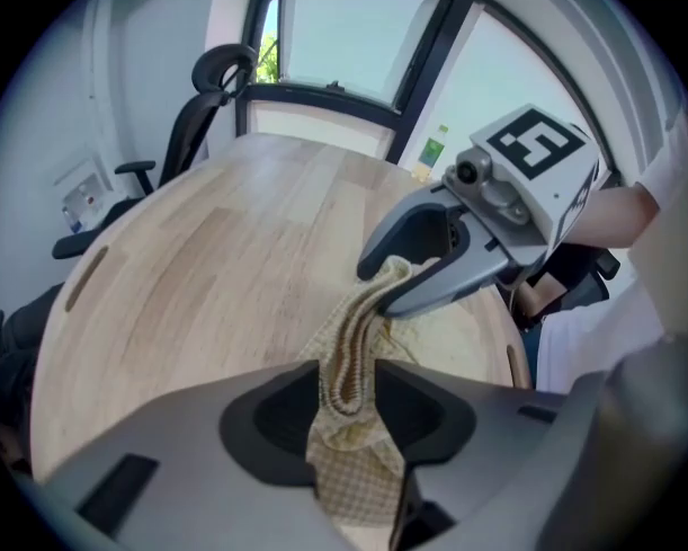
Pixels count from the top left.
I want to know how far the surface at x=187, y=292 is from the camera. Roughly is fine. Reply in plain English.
Seen from the camera, the surface at x=187, y=292 lies at a depth of 5 inches.
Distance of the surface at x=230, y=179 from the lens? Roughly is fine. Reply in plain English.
Looking through the camera, the surface at x=230, y=179 is about 11 inches away.
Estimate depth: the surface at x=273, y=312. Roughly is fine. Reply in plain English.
The surface at x=273, y=312 has a depth from the camera of 6 inches.
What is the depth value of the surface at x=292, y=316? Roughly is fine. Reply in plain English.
Seen from the camera, the surface at x=292, y=316 lies at a depth of 6 inches.
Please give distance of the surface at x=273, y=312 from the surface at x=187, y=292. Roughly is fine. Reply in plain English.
The surface at x=187, y=292 lies at a distance from the surface at x=273, y=312 of about 4 inches.
